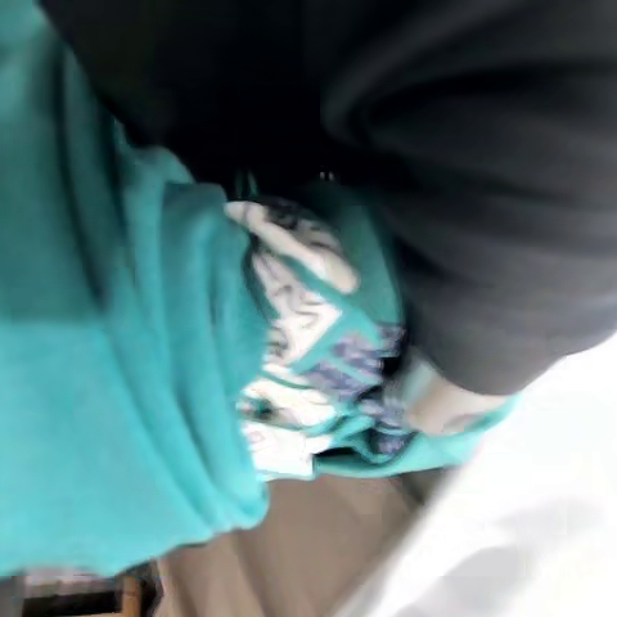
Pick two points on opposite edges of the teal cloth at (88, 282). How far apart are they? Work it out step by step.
True size ≈ 10.0 cm
Opposite edges: (88, 86), (88, 567)
Size in the image = 567 - 86 = 481 px
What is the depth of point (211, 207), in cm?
7.7
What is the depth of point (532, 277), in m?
0.071
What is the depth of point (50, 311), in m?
0.068
